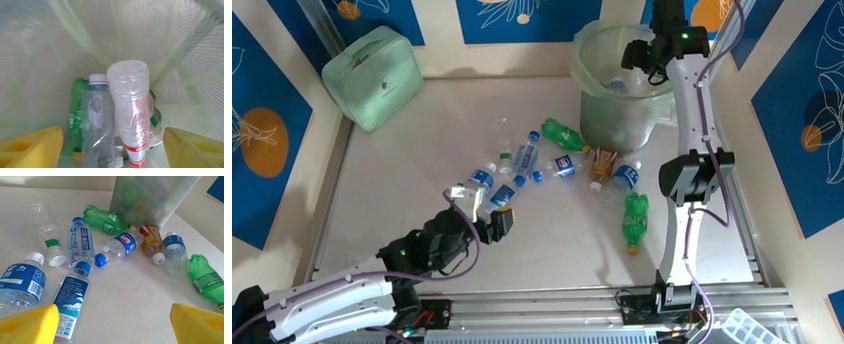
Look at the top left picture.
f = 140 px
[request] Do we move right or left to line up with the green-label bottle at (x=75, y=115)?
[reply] Left.
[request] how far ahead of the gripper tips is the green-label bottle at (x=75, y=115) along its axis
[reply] ~13.0 cm.
